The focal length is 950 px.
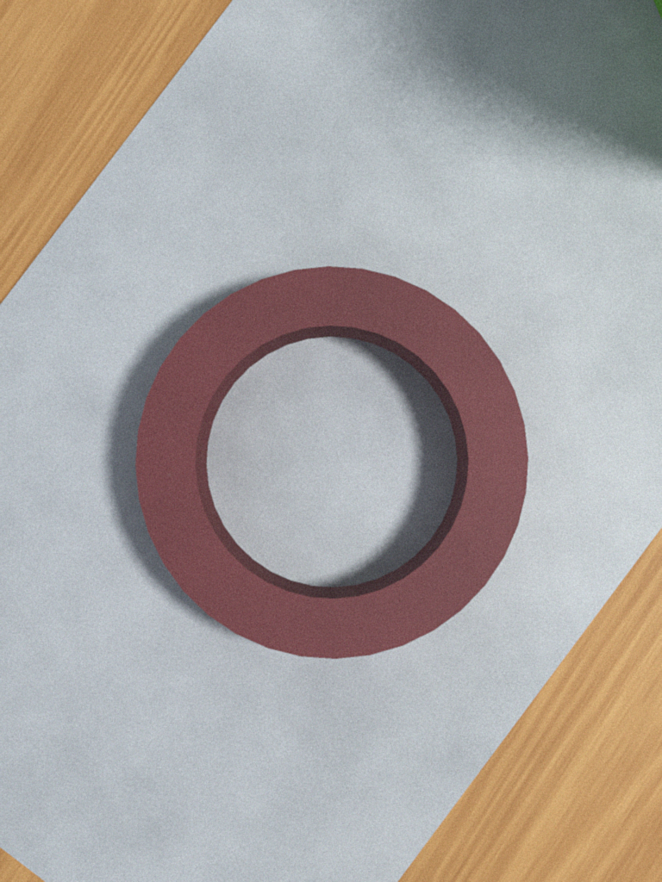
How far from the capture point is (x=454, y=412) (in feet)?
0.89

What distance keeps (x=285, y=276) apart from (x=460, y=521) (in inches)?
3.30

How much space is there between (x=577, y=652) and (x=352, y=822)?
8.5cm

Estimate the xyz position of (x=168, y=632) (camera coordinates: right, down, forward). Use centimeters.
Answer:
(-4.9, 5.8, 28.6)

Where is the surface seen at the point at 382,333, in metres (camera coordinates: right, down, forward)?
(0.014, -0.030, 0.264)

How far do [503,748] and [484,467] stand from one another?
90 millimetres

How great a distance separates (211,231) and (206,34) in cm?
6.0

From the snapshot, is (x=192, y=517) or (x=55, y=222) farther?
(x=55, y=222)

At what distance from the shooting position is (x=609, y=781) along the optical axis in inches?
11.30

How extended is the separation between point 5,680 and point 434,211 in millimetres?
193

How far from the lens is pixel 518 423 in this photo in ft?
0.86

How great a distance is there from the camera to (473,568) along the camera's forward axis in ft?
0.86

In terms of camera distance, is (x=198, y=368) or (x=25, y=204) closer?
(x=198, y=368)

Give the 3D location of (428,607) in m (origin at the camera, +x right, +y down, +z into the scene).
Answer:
(0.027, 0.046, 0.263)

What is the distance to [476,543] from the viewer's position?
0.863ft

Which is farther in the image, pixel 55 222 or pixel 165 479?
pixel 55 222

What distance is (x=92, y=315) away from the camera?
11.36 inches

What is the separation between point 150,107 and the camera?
0.956ft

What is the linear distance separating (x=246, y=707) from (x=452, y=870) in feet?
0.26

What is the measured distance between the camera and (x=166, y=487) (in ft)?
0.86

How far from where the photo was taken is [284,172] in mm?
289
